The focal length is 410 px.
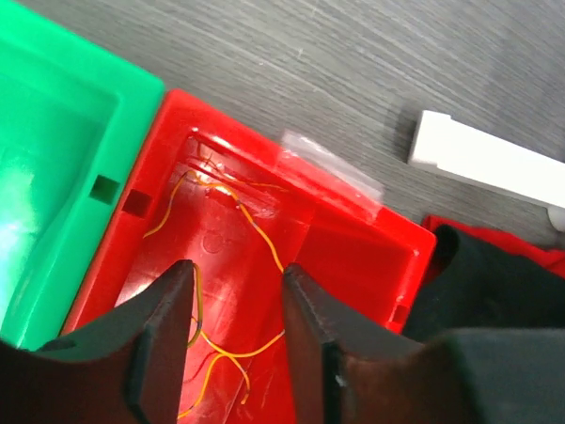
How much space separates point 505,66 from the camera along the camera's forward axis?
290 mm

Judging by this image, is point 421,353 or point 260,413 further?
point 260,413

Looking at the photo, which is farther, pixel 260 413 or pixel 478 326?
pixel 478 326

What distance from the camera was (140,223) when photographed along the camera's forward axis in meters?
0.113

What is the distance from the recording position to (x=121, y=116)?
10.8 cm

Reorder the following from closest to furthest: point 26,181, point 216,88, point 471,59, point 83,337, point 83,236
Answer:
point 83,337 < point 83,236 < point 26,181 < point 216,88 < point 471,59

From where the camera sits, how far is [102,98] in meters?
0.110

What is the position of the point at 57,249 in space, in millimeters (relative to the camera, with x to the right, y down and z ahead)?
(-62, 10, 105)

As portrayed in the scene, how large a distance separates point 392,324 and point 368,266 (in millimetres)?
28

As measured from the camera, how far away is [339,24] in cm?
22.7

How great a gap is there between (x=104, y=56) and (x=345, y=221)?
102mm

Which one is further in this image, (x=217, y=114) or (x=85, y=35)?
(x=85, y=35)

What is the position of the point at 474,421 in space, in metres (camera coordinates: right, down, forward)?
(0.016, 0.017, 0.034)

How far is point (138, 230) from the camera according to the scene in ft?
0.371

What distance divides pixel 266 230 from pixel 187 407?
0.102 metres

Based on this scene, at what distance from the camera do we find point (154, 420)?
82 millimetres

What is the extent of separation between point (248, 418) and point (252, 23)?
202 millimetres

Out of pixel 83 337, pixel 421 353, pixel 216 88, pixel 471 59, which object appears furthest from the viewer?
pixel 471 59

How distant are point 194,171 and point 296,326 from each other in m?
0.109

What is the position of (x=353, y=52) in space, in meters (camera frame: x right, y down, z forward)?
(0.039, -0.089, 0.233)

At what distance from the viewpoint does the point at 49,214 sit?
0.549ft

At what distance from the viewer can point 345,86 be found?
23.3 centimetres

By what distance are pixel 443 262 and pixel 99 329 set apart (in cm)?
21.2
